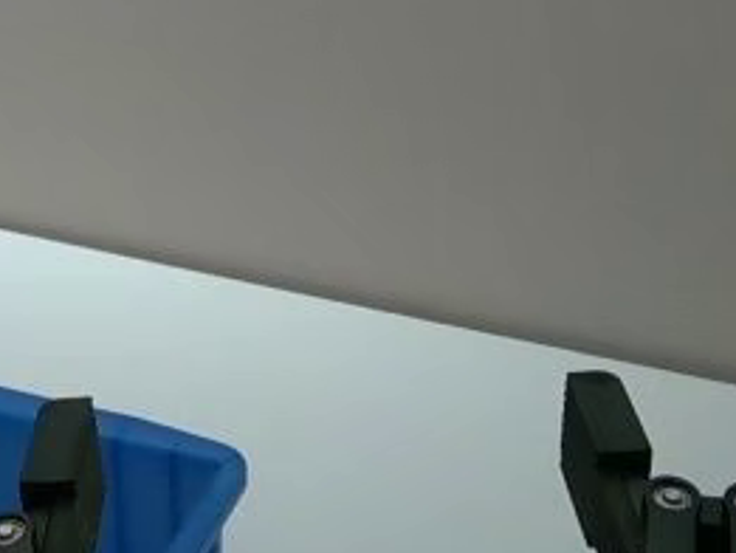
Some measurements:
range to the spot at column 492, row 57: 566 mm
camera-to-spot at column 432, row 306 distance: 646 mm
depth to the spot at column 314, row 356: 607 mm
